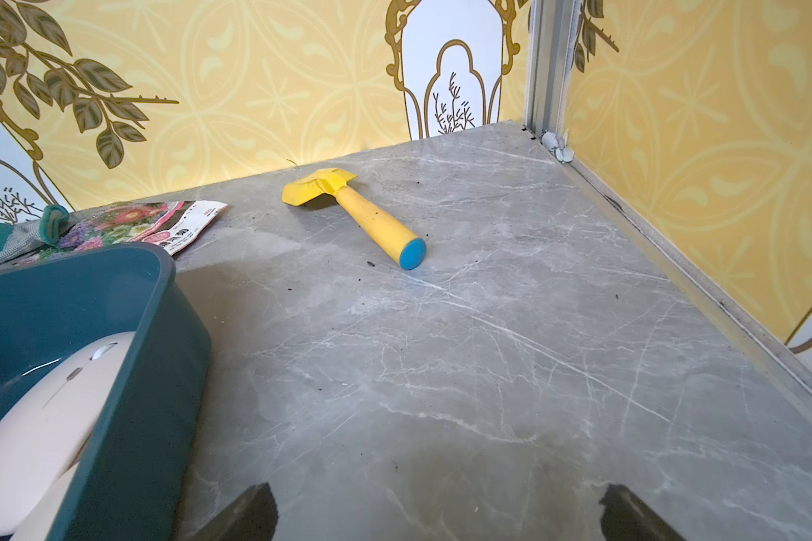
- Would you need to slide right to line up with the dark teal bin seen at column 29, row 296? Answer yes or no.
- No
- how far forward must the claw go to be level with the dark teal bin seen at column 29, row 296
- Still 5.0 inches.
